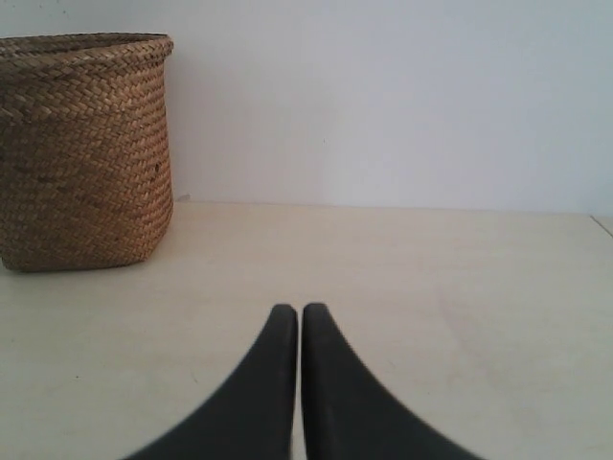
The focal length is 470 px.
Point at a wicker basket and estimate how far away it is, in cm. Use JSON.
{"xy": [82, 154], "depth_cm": 47.3}
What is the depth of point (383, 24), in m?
0.583
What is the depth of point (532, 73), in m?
0.598
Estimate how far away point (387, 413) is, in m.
0.070
